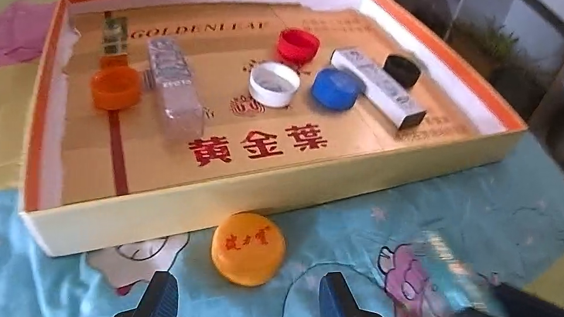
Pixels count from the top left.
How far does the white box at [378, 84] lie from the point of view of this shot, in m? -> 0.230
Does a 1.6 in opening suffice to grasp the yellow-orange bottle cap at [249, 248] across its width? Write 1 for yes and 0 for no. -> 1
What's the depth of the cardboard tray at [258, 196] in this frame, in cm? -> 14.9
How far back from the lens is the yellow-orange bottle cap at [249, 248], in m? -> 0.143
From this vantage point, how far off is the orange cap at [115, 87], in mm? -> 195
